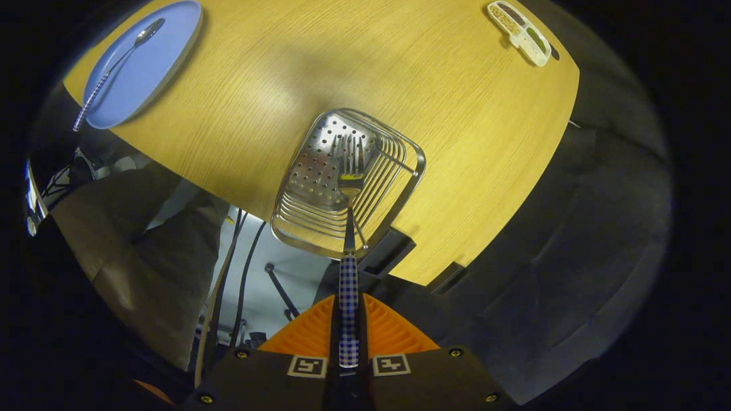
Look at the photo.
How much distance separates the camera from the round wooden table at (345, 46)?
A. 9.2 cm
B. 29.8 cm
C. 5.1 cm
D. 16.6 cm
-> D
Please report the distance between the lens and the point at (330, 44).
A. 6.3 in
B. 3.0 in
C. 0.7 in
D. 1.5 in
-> A
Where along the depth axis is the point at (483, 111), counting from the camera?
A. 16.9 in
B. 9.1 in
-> B
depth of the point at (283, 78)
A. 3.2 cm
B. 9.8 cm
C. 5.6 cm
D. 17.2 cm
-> D
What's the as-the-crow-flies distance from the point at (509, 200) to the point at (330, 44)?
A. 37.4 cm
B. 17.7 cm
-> A
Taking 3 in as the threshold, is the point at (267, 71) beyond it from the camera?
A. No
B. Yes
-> B
